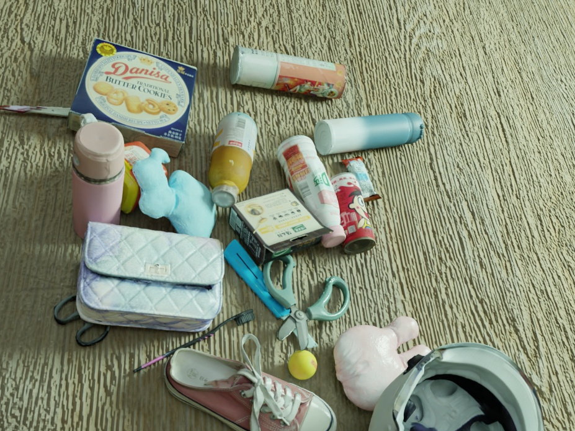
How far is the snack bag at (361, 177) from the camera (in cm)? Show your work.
Edge pixels: (351, 158), (370, 200)
True span ≈ 8.3 cm
Span in pixels = √((370 − 351)² + (200 − 158)²) = 46 px
Focal length ≈ 570 px
Distance from the camera = focal length × true span / span in pixels = 570 × 8.3 / 46 = 102.8 cm
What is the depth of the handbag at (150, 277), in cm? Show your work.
Edge pixels: (78, 276), (223, 276)
True span ≈ 19.8 cm
Span in pixels = 223 − 78 = 145 px
Distance from the camera = focal length × true span / span in pixels = 570 × 19.8 / 145 = 77.8 cm
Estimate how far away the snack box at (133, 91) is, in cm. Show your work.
Edge pixels: (81, 76), (189, 114)
True span ≈ 19.2 cm
Span in pixels = √((189 − 81)² + (114 − 76)²) = 114 px
Distance from the camera = focal length × true span / span in pixels = 570 × 19.2 / 114 = 96.0 cm
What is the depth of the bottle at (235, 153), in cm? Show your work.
Edge pixels: (241, 112), (222, 207)
True span ≈ 15.6 cm
Span in pixels = √((241 − 222)² + (207 − 112)²) = 97 px
Distance from the camera = focal length × true span / span in pixels = 570 × 15.6 / 97 = 91.7 cm
